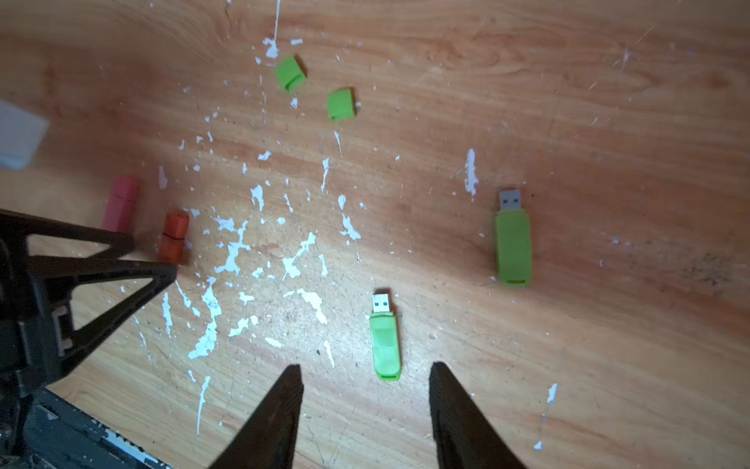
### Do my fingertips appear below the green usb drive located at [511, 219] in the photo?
Yes.

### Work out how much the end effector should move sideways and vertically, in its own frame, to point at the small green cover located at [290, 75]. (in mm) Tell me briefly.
Move 59 mm left and 96 mm up.

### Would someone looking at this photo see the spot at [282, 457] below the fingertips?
Yes.

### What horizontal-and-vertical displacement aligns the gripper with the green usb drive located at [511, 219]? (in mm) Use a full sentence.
Relative to where the gripper currently aims, the green usb drive located at [511, 219] lies 89 mm right and 20 mm up.

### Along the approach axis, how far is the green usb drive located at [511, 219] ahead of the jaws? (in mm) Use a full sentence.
The fingertips would draw even with the green usb drive located at [511, 219] after a forward move of 87 mm.

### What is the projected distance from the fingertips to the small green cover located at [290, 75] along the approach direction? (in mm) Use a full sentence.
Along the gripper's pointing direction, the small green cover located at [290, 75] lies ahead of the fingertips by 159 mm.

